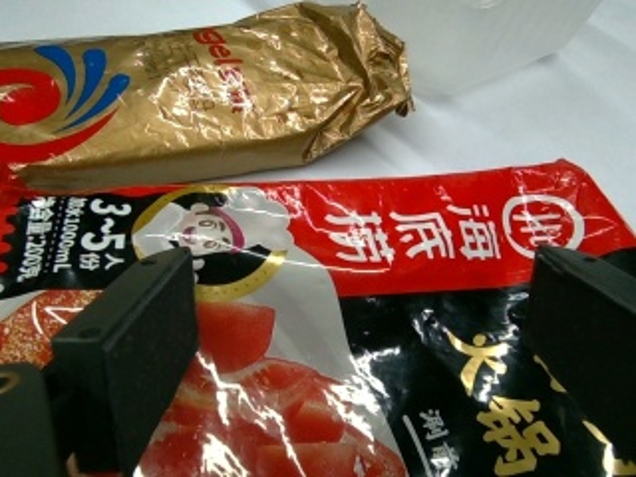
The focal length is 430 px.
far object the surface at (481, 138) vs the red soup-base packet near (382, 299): the surface at (481, 138)
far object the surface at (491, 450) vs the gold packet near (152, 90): the gold packet near (152, 90)
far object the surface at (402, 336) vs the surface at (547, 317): the surface at (402, 336)
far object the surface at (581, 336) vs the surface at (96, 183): the surface at (96, 183)
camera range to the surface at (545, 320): 9 cm
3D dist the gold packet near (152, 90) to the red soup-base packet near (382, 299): 11 cm
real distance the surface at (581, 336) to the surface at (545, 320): 1 cm
